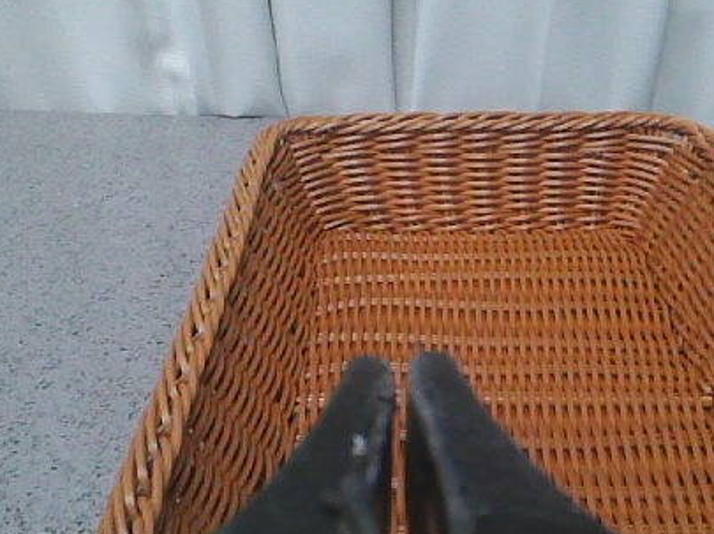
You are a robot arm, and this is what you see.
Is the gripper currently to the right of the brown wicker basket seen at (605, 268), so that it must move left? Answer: no
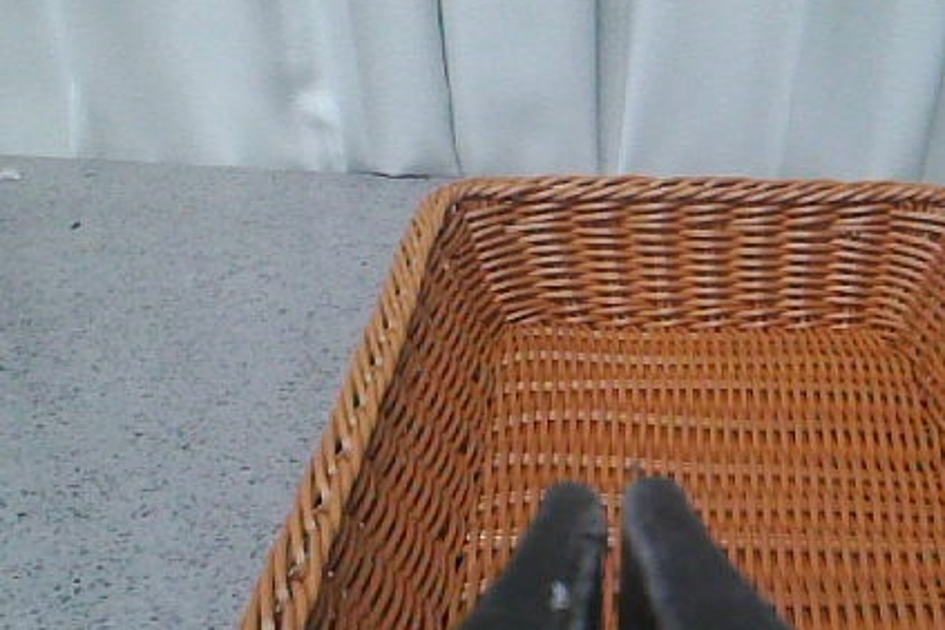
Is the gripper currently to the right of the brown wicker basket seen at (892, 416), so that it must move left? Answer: no
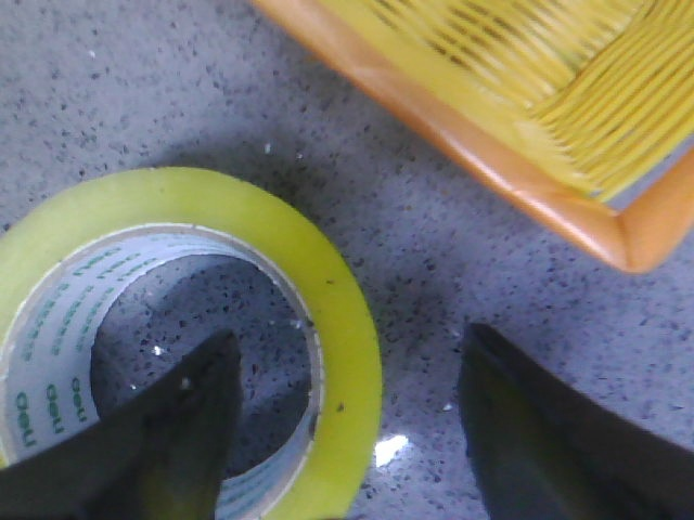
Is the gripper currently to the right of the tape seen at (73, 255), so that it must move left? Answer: yes
